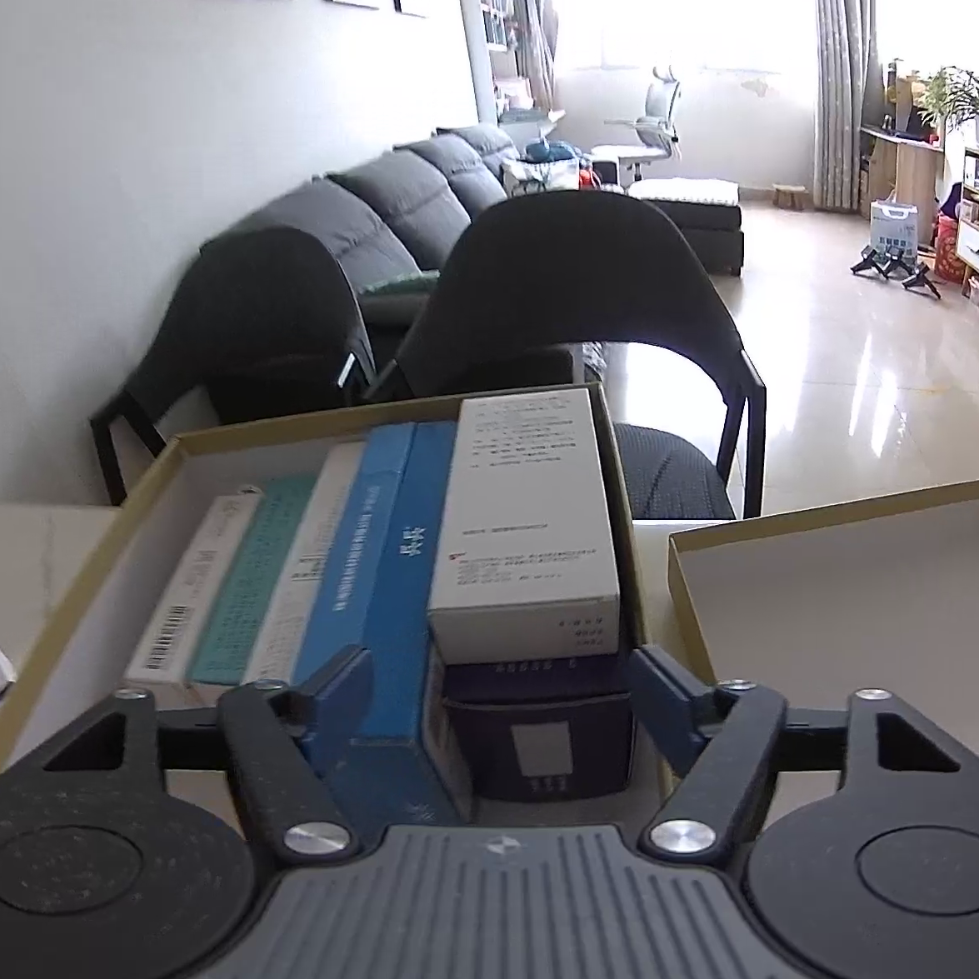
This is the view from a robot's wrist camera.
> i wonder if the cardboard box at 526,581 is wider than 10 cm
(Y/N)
N
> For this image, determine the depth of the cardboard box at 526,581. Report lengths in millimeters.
Roughly 204 mm from the viewpoint.
